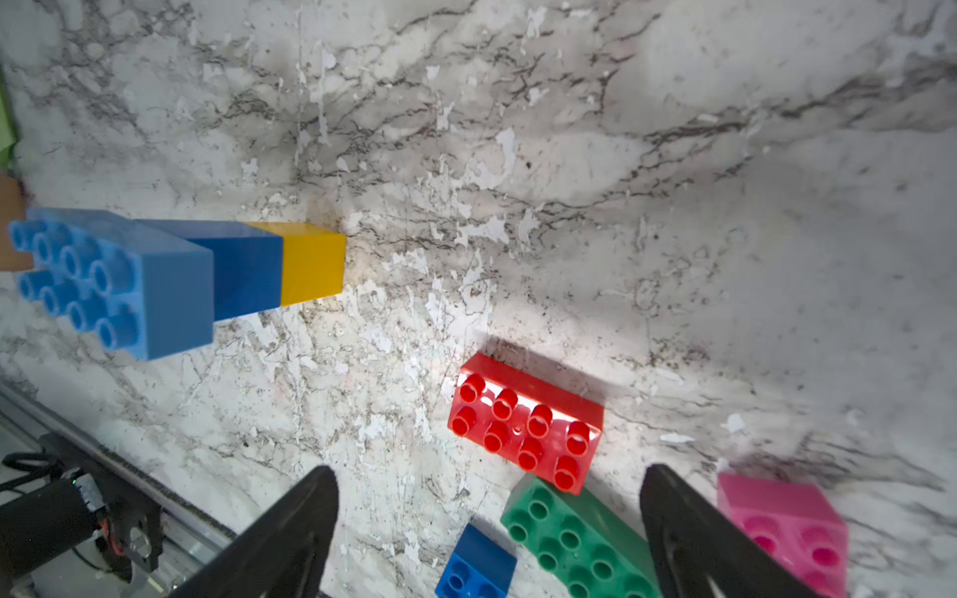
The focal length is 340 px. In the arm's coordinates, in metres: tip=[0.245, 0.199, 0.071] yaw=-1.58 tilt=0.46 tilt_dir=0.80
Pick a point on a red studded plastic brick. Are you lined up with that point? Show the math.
Red studded plastic brick: pixel (536, 424)
Going straight down, the gripper lands at: (523, 406)
Offset right in the picture ≈ 0.005 m
Offset up in the picture ≈ -0.006 m
Picture right, in the arm's axes = (cos(yaw), sin(yaw)) = (cos(-1.58), sin(-1.58)) = (-0.009, -1.000)
Picture up, in the arm's axes = (-sin(yaw), cos(yaw)) = (1.000, -0.009)
Move = offset right · picture right + offset up · picture up = 0.005 · (-0.009, -1.000) + (-0.006) · (1.000, -0.009) = (-0.006, -0.005) m
Target = tip + move = (0.245, 0.199) + (-0.006, -0.005) = (0.239, 0.194) m
Distance to move = √((-0.006)² + (-0.005)²) = 0.008 m
Lined up (within 0.02 m)? 0.008 < 0.02, so yes
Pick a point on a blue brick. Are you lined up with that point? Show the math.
Blue brick: pixel (121, 277)
Going straight down, the gripper lands at: (523, 406)
Offset right in the picture ≈ -0.101 m
Offset up in the picture ≈ 0.055 m
Picture right, in the arm's axes = (cos(yaw), sin(yaw)) = (cos(-1.58), sin(-1.58)) = (-0.009, -1.000)
Picture up, in the arm's axes = (-sin(yaw), cos(yaw)) = (1.000, -0.009)
Move = offset right · picture right + offset up · picture up = -0.101 · (-0.009, -1.000) + 0.055 · (1.000, -0.009) = (0.056, 0.101) m
Target = tip + move = (0.245, 0.199) + (0.056, 0.101) = (0.301, 0.300) m
Distance to move = √(0.056² + 0.101²) = 0.115 m
Lined up (within 0.02 m)? 0.115 ≥ 0.02, so no
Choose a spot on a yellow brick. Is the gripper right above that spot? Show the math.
Yellow brick: pixel (314, 247)
Going straight down, the gripper lands at: (523, 406)
Offset right in the picture ≈ -0.109 m
Offset up in the picture ≈ 0.061 m
Picture right, in the arm's axes = (cos(yaw), sin(yaw)) = (cos(-1.58), sin(-1.58)) = (-0.009, -1.000)
Picture up, in the arm's axes = (-sin(yaw), cos(yaw)) = (1.000, -0.009)
Move = offset right · picture right + offset up · picture up = -0.109 · (-0.009, -1.000) + 0.061 · (1.000, -0.009) = (0.062, 0.108) m
Target = tip + move = (0.245, 0.199) + (0.062, 0.108) = (0.307, 0.307) m
Distance to move = √(0.062² + 0.108²) = 0.125 m
Lined up (within 0.02 m)? 0.125 ≥ 0.02, so no
